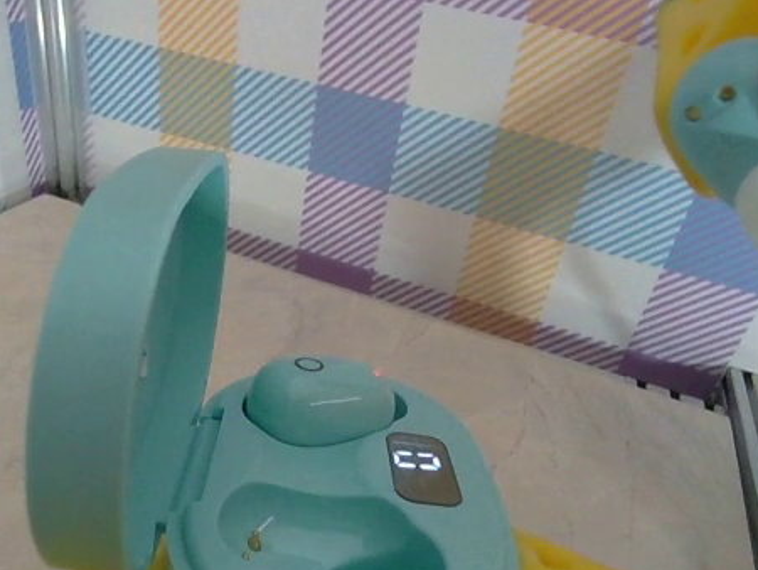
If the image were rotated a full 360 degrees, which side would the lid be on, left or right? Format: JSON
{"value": "left"}

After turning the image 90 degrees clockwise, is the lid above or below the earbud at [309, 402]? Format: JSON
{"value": "above"}

